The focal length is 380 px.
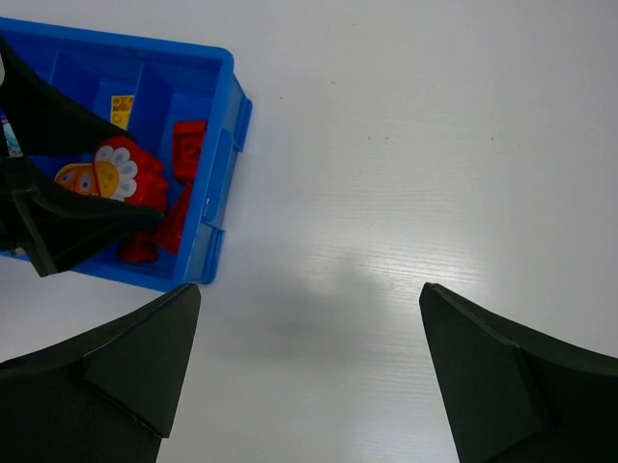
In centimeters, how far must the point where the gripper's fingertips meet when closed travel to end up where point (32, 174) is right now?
15.3

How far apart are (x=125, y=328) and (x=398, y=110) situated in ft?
1.106

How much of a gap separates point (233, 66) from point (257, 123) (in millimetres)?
84

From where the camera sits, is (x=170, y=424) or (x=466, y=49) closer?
(x=170, y=424)

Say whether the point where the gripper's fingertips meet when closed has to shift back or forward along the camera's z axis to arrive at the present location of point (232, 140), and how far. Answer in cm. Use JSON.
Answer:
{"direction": "forward", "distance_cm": 17.0}

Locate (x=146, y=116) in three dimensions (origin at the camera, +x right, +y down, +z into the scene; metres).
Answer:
(-0.158, -0.112, 0.352)

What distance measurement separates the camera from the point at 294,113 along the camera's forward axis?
0.379 m

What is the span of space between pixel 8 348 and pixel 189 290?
369 millimetres

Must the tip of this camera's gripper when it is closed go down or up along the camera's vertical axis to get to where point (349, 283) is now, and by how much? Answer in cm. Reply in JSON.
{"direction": "down", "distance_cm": 2.2}

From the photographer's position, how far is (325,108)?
0.377 meters

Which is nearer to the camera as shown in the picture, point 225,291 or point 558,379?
point 558,379

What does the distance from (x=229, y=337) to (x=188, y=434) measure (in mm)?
98

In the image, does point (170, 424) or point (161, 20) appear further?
point (161, 20)

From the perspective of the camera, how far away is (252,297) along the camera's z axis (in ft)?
1.191

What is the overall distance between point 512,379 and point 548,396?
12mm

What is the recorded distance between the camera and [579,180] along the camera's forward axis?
1.147 ft

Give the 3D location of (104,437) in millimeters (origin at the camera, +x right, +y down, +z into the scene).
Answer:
(-46, 44, 81)

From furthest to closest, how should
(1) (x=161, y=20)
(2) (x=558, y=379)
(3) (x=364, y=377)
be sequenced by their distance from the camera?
(1) (x=161, y=20) > (3) (x=364, y=377) > (2) (x=558, y=379)

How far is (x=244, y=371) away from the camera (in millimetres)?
356

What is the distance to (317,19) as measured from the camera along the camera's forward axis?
38.8 centimetres

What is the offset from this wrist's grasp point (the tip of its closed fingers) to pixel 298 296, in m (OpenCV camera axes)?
(-0.013, 0.036, 0.211)

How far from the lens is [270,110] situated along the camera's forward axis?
381mm

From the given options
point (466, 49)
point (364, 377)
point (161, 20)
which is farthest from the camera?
point (161, 20)

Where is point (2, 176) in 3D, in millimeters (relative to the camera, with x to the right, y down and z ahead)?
(-149, -29, 179)

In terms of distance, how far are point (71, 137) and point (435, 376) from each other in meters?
0.358

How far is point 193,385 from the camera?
359 mm

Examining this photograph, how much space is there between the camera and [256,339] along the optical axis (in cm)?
35.9
